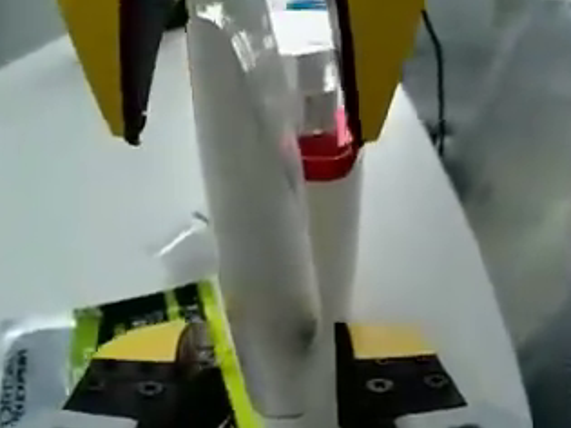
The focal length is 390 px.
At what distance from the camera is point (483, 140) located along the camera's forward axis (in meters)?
1.306

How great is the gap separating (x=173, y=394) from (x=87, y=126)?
19.49 inches

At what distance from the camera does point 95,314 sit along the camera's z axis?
0.221 m

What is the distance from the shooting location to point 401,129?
15.91 inches

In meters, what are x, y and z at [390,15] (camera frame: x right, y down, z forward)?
(0.021, -0.037, 0.065)

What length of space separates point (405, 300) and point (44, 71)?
97.4 cm

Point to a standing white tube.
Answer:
(251, 204)

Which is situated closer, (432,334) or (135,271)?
(432,334)

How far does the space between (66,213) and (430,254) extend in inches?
12.15

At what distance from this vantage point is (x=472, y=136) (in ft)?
4.309

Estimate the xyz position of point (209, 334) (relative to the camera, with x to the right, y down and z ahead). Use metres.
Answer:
(-0.043, 0.071, 0.214)

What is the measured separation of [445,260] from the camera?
0.251 m

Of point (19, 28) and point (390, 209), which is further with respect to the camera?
point (19, 28)

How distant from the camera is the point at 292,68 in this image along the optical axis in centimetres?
11.1

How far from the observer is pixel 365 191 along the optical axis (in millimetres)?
320

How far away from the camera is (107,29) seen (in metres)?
0.067

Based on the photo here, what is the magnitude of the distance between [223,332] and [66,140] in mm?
370
